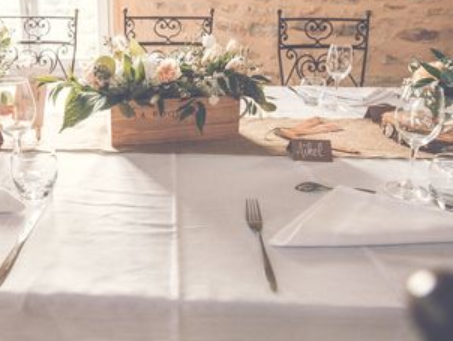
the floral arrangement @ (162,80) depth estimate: 103cm
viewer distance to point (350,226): 74cm
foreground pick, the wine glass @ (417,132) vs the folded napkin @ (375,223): the folded napkin
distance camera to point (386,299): 64cm
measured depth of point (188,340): 66cm
